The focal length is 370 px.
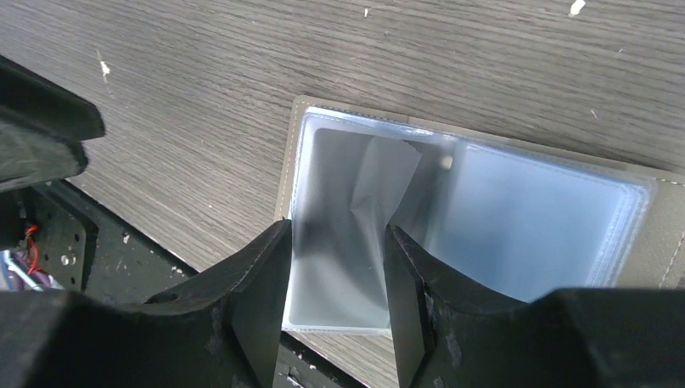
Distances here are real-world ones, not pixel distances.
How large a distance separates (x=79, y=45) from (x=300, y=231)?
9.45 inches

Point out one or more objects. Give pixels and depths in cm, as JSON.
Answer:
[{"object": "grey panel", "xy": [336, 190], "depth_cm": 14.7}, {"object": "light-blue panel", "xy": [531, 216], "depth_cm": 12.9}]

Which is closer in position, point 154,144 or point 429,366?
point 429,366

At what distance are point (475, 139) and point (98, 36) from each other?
259mm

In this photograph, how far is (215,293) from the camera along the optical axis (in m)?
0.08

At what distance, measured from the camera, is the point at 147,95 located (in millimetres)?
235

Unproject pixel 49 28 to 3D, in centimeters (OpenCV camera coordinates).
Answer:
(-22.3, -12.6, 27.6)

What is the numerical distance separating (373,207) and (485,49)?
0.248 feet

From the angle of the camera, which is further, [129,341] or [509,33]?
[509,33]

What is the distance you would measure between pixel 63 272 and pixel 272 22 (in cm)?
27.7

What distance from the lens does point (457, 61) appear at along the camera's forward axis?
0.15 m

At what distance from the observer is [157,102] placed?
23.2cm

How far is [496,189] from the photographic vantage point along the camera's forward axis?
13.5 cm

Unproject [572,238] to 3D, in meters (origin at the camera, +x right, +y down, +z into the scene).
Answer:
(0.079, 0.015, 0.125)

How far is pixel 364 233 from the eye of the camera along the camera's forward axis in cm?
15.2

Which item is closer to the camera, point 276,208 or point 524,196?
point 524,196

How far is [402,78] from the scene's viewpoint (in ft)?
0.52

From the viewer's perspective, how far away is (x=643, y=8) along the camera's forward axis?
0.389 feet
